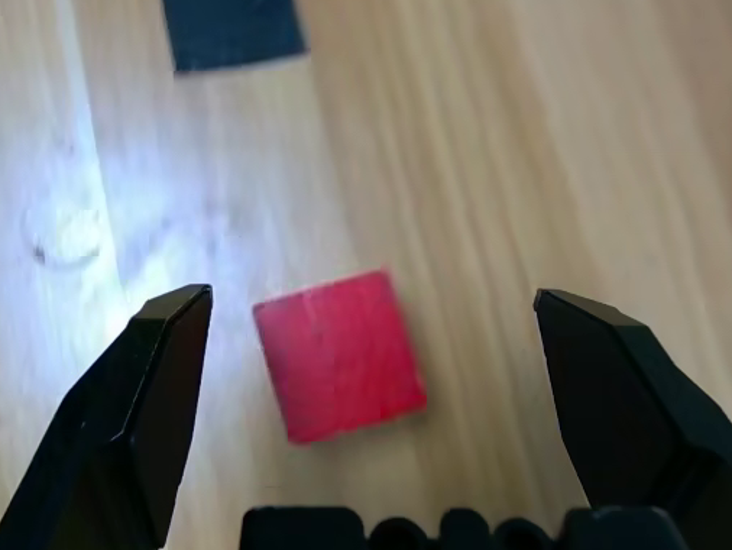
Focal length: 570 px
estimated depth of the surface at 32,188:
18.9 centimetres
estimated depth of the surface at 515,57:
21.8 centimetres
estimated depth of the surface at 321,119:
20.6 centimetres
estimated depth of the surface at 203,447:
18.0 centimetres
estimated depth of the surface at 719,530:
7.8 centimetres
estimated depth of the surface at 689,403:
8.8 centimetres
